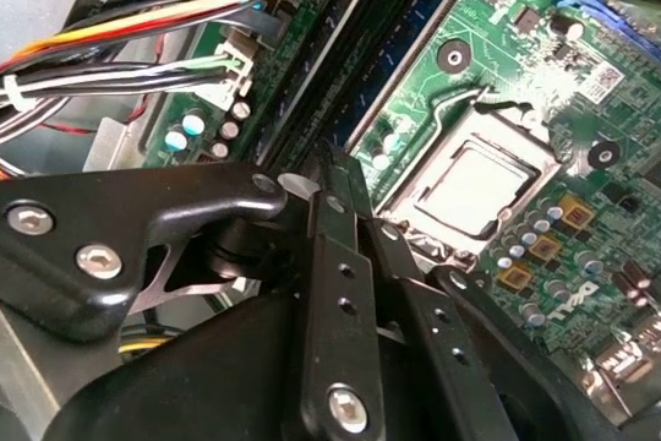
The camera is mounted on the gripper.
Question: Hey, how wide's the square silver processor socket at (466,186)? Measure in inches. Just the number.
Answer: 2.2

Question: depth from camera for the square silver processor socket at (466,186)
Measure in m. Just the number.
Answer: 0.189

